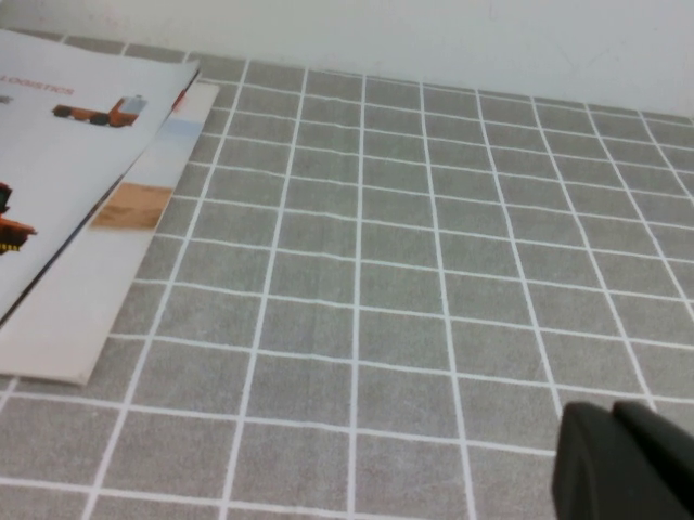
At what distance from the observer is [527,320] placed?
36.0 centimetres

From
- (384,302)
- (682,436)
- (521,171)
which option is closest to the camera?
(682,436)

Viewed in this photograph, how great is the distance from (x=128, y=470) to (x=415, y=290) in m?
0.177

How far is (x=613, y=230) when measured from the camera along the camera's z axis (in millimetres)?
440

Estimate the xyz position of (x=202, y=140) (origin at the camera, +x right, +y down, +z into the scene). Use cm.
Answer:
(-9.7, -9.1, 44.9)

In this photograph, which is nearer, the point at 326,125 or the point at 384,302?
the point at 384,302

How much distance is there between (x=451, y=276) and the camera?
1.243 ft

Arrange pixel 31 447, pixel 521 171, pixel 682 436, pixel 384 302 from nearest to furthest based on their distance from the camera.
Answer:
pixel 682 436 → pixel 31 447 → pixel 384 302 → pixel 521 171

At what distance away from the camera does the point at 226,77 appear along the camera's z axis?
1.716ft

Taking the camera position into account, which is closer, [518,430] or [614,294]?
[518,430]

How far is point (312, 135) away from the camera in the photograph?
0.476 metres

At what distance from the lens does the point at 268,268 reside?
36.1 cm

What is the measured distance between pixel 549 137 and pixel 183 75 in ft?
0.951

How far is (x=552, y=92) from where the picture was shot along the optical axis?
22.73 inches

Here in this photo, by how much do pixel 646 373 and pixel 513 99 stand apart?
0.302 m

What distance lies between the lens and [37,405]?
0.897 ft

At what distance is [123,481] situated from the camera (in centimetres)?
25.4

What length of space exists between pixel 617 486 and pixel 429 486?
7.74 inches

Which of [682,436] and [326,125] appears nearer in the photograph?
[682,436]

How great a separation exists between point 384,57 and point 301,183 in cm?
18.6

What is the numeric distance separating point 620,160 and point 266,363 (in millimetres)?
350

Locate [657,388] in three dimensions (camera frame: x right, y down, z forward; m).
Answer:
(0.159, 0.058, 0.338)

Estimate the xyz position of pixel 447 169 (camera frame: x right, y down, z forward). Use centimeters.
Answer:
(7.3, -7.5, 46.8)
